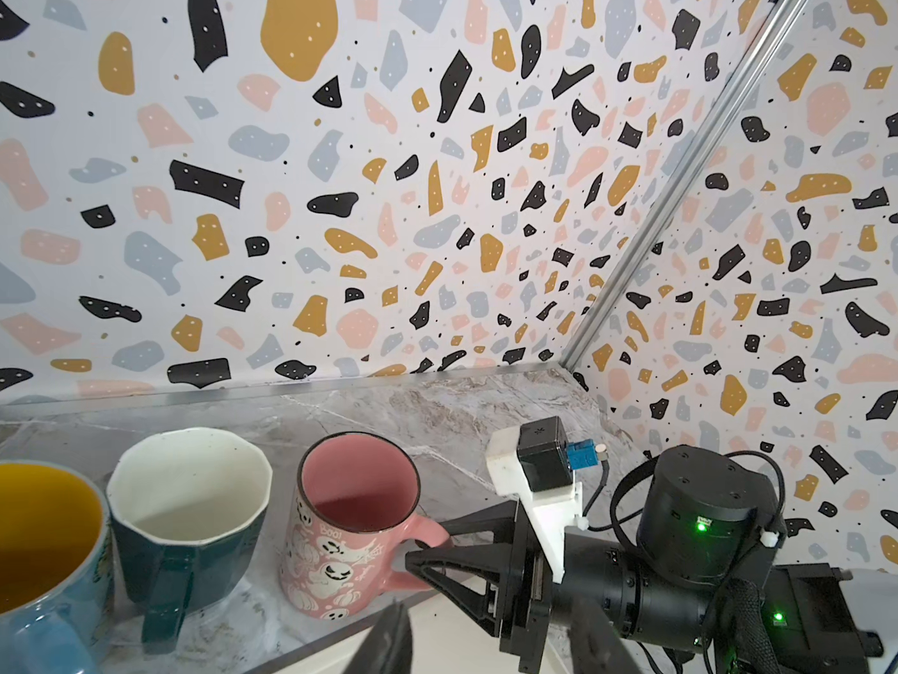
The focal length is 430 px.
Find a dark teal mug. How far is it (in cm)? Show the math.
Pixel: (191, 479)
Edges: (177, 431), (214, 601)
Apparent size = √((214 − 177)² + (601 − 431)²) = 174 px
Real size ≈ 10.9 cm
Distance from the camera = focal length × real size ÷ apparent size = 430 × 10.9 ÷ 174 = 26.9 cm
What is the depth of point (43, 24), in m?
0.262
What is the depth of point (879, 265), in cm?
60.9
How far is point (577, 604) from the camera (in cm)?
9.3
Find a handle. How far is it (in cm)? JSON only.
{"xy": [59, 663], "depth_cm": 19.3}
